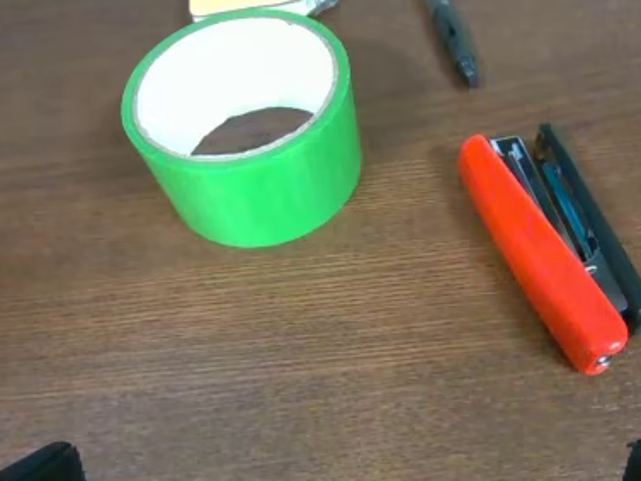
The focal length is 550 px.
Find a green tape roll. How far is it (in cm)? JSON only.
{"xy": [255, 60], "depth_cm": 24.6}
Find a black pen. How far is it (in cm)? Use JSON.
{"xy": [449, 26], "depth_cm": 28.1}
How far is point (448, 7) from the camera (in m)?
0.287
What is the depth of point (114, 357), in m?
0.213
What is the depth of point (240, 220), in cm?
21.4
